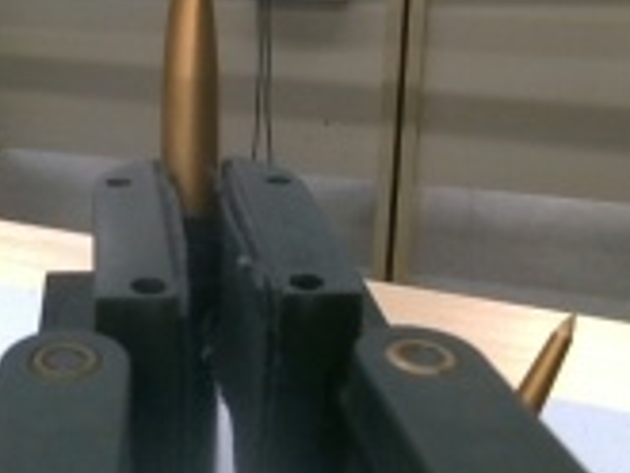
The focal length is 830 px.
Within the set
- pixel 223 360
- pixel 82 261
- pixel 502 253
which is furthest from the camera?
pixel 502 253

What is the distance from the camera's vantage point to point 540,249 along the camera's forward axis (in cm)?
182.9

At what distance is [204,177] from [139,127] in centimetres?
160.4

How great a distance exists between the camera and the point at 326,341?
7.9cm

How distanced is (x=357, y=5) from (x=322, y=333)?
1.440 metres

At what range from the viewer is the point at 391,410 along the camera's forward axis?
69 mm

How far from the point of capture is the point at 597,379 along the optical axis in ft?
1.436

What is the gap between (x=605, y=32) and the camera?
141.5cm

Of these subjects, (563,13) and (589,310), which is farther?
(589,310)

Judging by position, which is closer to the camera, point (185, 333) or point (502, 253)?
point (185, 333)

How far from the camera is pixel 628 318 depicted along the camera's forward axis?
166.9 centimetres

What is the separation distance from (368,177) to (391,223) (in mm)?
103

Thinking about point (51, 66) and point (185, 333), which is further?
point (51, 66)

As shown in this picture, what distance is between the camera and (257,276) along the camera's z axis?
0.266 ft

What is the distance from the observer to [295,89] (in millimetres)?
1553

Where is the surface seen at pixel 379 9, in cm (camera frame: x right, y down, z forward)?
(10.6, -38.9, 145.5)

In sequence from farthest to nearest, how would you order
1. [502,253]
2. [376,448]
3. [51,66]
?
[502,253], [51,66], [376,448]

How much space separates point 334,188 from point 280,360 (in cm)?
160.2

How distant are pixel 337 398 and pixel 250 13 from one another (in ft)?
4.847

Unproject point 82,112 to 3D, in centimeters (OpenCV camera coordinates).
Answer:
(-48.3, -25.9, 167.3)

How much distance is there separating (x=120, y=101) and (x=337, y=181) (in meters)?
0.461

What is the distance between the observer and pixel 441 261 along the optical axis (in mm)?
1787

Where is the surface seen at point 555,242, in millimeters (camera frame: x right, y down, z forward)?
(473, 7, 1856)
